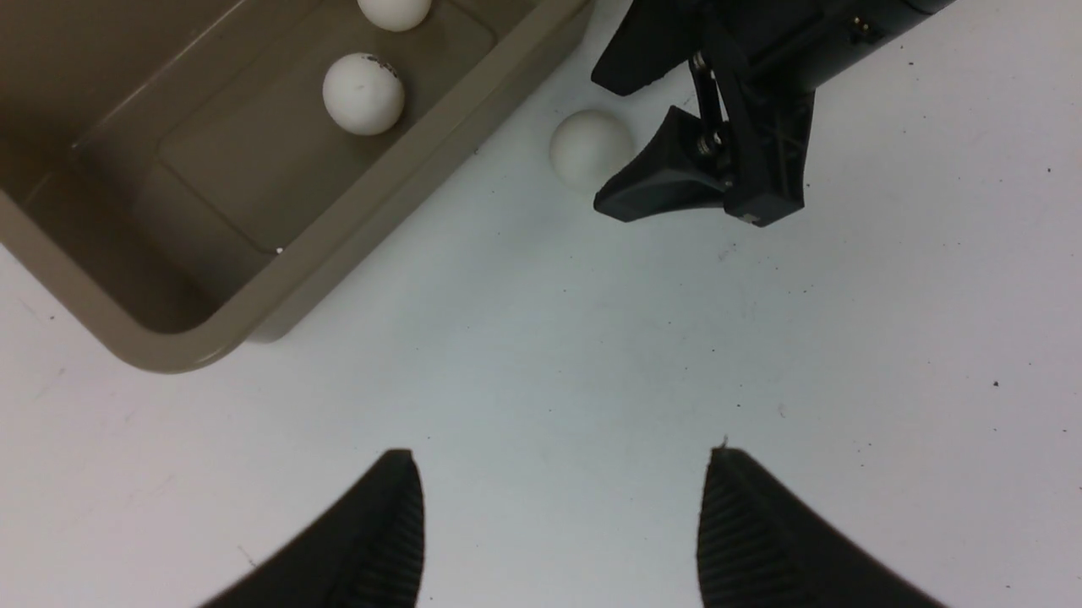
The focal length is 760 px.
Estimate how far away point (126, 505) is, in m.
0.355
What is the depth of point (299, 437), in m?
0.363
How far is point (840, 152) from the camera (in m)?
0.404
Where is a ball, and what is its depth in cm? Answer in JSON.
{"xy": [362, 85], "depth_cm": 37.9}
